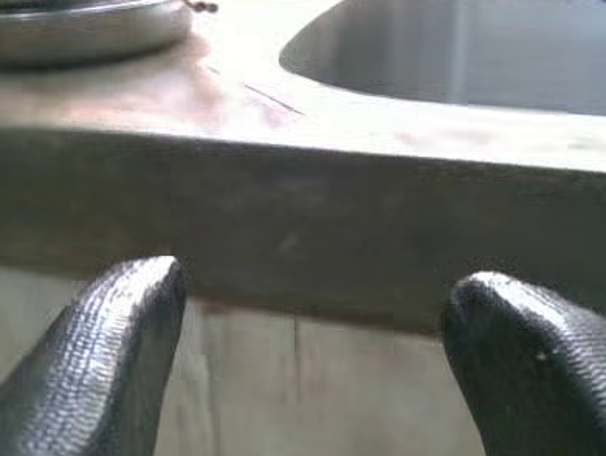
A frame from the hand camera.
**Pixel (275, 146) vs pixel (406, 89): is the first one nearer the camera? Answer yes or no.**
yes

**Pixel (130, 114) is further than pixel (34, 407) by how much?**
222 millimetres

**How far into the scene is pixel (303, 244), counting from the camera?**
263 millimetres

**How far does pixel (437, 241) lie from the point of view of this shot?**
245 millimetres

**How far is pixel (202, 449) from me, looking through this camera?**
379 millimetres

